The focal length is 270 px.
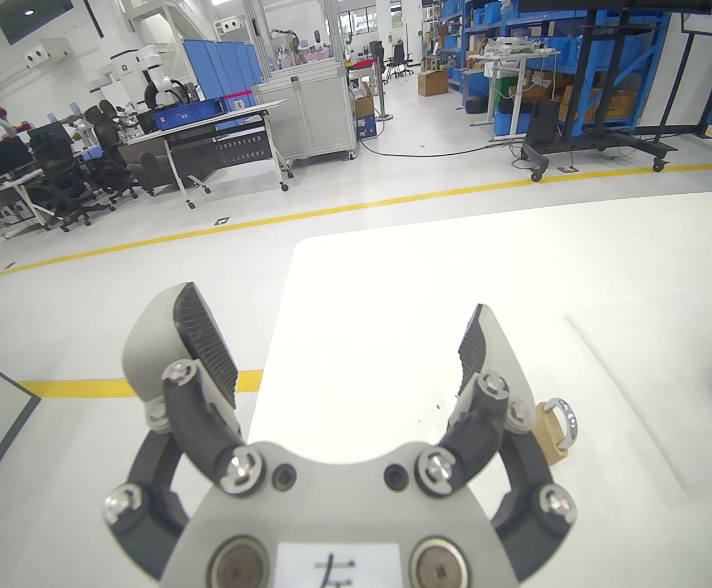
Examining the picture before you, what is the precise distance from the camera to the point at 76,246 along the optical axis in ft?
9.103

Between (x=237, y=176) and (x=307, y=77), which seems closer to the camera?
(x=307, y=77)

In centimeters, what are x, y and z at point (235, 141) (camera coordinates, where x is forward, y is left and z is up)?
(263.7, 112.8, 155.6)

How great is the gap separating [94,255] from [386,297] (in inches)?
130.02

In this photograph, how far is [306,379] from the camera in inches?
12.86

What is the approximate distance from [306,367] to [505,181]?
96.87 inches

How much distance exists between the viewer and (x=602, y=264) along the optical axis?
0.366m

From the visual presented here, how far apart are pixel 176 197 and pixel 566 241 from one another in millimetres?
3936

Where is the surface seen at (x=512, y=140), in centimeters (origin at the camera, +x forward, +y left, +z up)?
(271.3, -175.6, 164.1)

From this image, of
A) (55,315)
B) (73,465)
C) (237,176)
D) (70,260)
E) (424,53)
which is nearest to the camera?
(73,465)

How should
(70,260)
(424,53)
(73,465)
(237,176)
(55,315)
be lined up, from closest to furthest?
(73,465), (55,315), (70,260), (237,176), (424,53)

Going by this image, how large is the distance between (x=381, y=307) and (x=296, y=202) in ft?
7.708

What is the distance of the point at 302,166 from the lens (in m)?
3.166

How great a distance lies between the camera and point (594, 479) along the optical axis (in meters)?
0.209

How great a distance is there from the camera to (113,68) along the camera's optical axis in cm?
297.2

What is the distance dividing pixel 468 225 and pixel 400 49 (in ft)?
25.386

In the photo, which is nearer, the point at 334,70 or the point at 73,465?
the point at 73,465

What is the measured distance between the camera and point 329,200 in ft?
7.927

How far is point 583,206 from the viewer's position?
0.466 m

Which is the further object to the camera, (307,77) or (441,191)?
(307,77)

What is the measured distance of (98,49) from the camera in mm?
4453

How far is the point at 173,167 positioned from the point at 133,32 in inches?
198.54

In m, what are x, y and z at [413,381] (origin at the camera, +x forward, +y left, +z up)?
(0.301, -0.077, -0.098)
